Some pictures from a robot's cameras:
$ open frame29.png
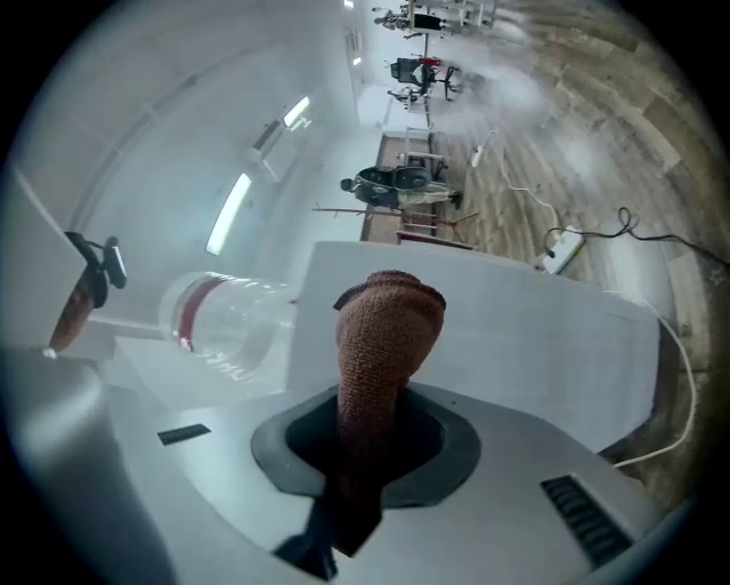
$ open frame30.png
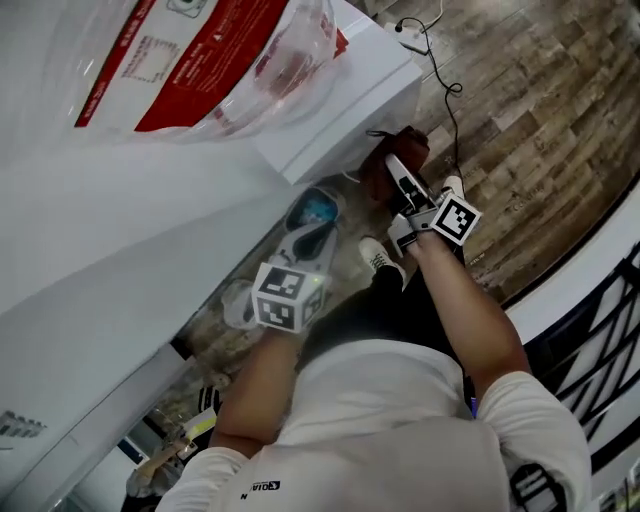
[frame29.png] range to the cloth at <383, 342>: 0.08 m
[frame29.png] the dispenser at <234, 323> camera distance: 0.23 m
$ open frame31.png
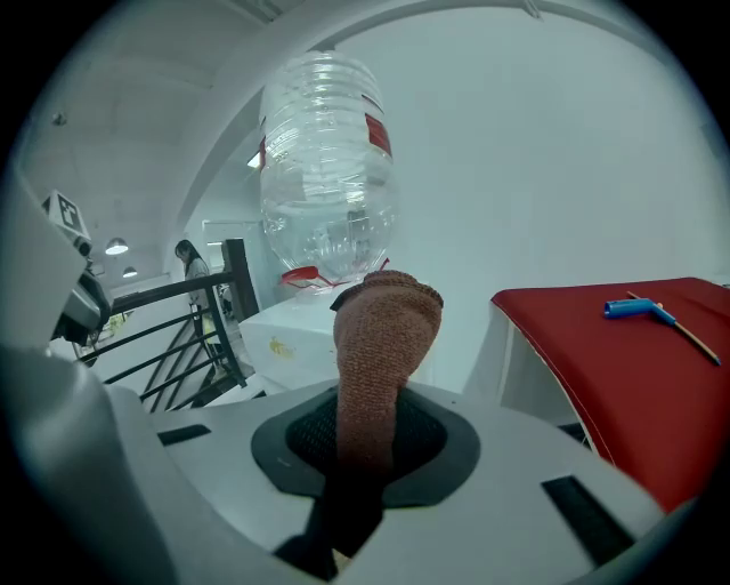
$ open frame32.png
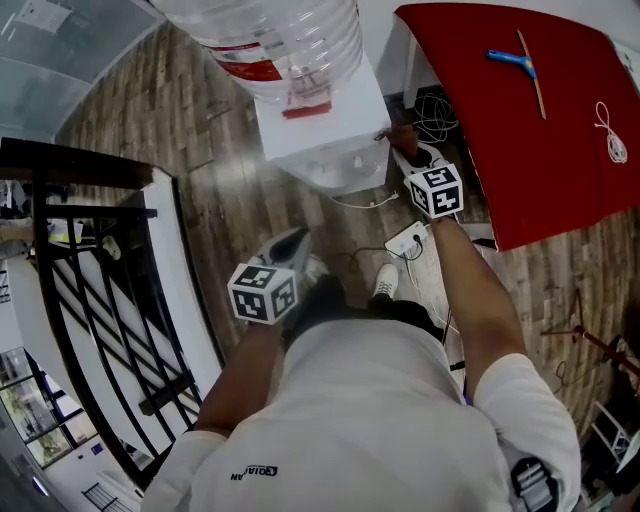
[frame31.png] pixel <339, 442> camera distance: 0.07 m
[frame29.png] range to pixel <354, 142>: 3.49 m
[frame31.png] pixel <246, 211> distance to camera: 3.12 m
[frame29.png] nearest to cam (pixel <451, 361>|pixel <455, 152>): pixel <451, 361>
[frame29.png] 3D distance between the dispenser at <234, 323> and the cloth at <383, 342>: 0.27 m
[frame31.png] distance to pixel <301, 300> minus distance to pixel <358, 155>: 0.07 m
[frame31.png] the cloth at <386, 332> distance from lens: 0.08 m
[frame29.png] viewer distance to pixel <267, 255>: 2.94 m
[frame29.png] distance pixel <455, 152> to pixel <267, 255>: 3.57 m
